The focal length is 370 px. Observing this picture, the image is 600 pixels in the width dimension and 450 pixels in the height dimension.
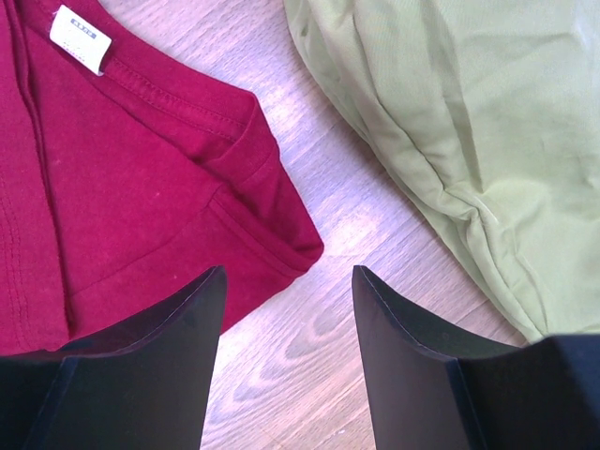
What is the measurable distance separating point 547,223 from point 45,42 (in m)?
0.29

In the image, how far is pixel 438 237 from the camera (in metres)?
0.23

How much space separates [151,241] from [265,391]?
0.12m

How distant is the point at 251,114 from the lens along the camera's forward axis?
0.20 metres

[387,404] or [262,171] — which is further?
[262,171]

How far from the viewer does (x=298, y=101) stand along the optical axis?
208 mm

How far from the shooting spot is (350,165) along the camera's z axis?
218 mm

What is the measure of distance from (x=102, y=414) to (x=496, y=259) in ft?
0.67

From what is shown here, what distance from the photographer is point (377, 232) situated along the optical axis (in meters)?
0.23

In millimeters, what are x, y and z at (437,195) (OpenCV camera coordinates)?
(72, -17, 196)

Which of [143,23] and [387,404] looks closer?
[387,404]

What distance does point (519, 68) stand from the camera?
0.15 metres

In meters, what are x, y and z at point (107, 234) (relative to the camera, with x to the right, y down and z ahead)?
(-0.105, 0.004, 0.197)

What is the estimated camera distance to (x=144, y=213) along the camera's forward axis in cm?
19.8

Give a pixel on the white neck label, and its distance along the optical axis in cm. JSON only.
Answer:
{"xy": [79, 37], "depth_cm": 17.6}

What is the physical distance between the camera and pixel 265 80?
203 mm

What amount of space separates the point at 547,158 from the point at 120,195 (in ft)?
0.74

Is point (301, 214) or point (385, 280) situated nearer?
point (301, 214)
